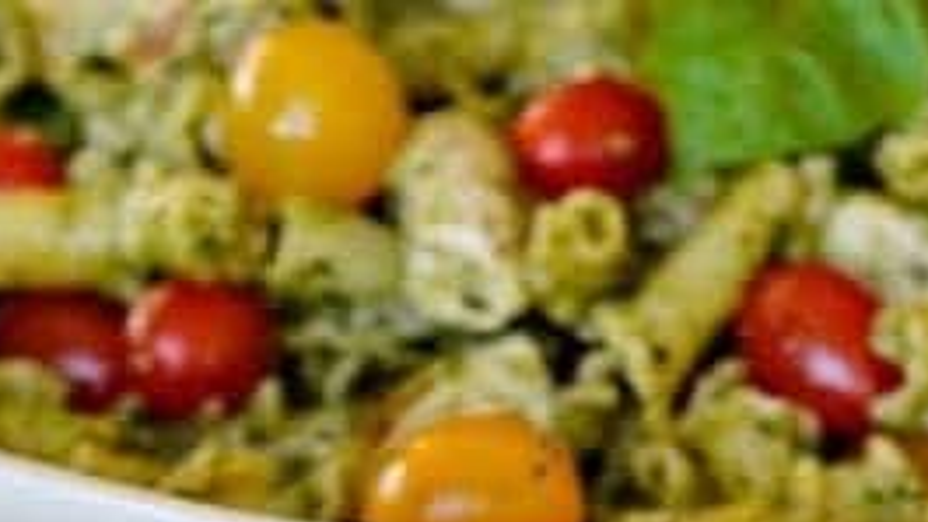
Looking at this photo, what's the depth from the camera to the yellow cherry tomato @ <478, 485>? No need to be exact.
roughly 29 inches
